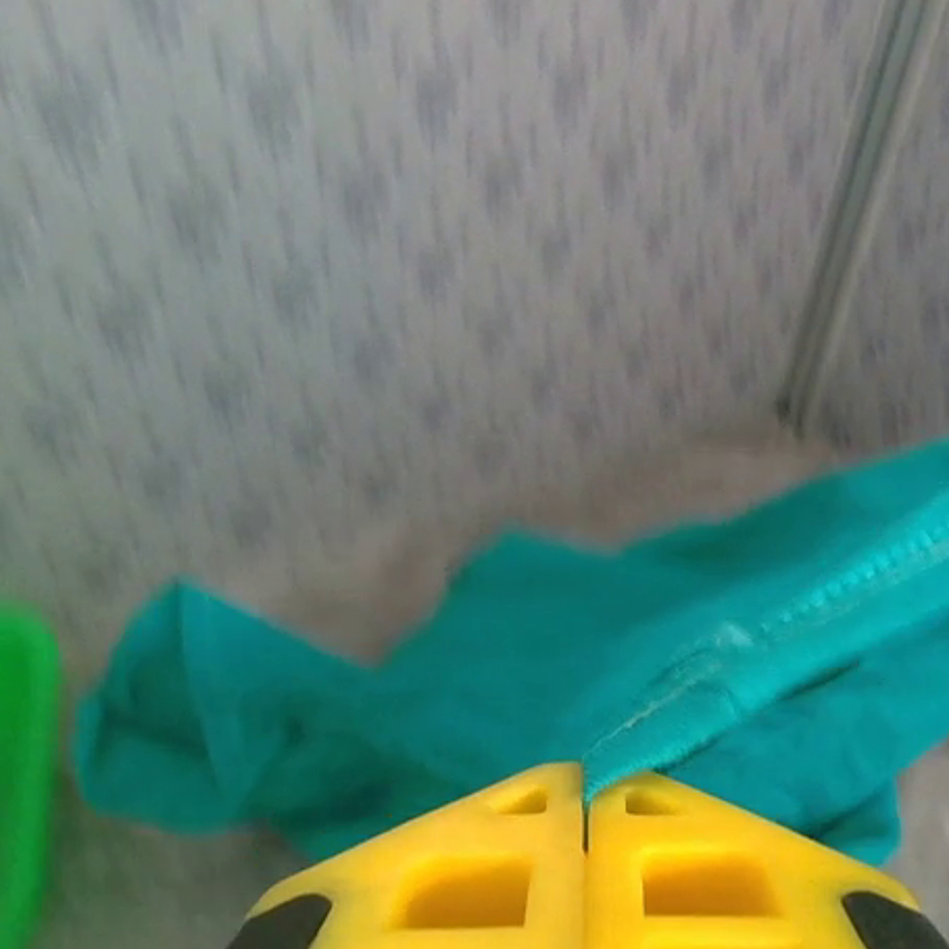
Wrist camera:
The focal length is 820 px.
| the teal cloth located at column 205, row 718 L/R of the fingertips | left |
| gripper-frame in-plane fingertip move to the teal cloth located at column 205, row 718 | left 18.7 cm, then down 20.3 cm |
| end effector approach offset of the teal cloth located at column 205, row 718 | 25.2 cm |
